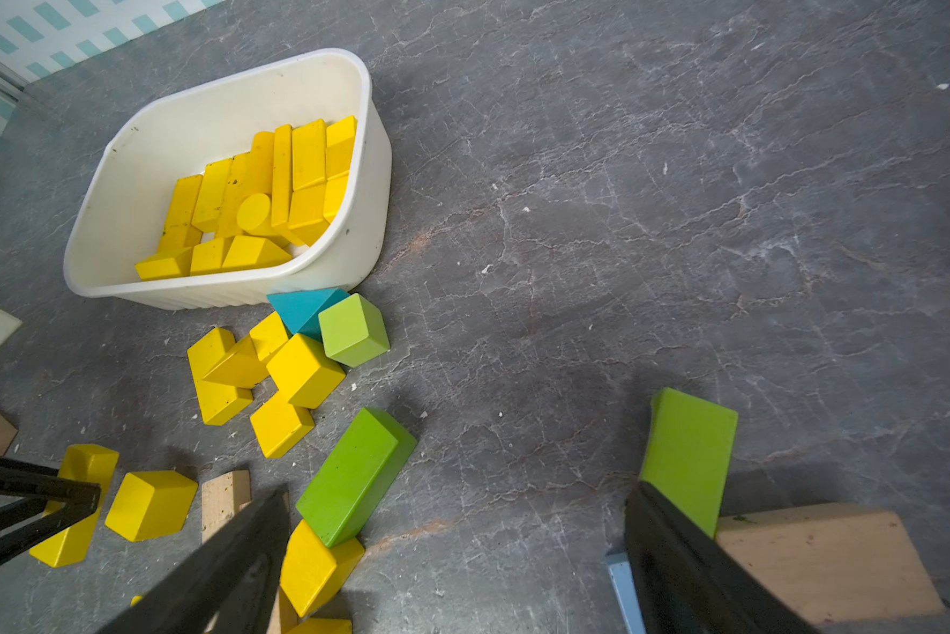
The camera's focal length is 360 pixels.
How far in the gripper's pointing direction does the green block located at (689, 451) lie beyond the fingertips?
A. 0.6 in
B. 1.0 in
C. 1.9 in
C. 1.9 in
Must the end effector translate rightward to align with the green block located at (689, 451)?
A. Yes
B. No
A. Yes
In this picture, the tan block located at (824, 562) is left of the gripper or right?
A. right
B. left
A. right
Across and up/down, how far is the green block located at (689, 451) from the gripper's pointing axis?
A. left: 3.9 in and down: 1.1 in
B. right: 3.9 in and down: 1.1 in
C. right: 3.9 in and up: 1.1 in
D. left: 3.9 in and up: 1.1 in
B. right: 3.9 in and down: 1.1 in
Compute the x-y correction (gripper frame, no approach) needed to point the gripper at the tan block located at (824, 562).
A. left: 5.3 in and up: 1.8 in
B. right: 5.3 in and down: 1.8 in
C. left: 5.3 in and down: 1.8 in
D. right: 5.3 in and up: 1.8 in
B. right: 5.3 in and down: 1.8 in
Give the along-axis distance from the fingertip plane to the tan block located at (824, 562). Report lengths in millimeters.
17 mm
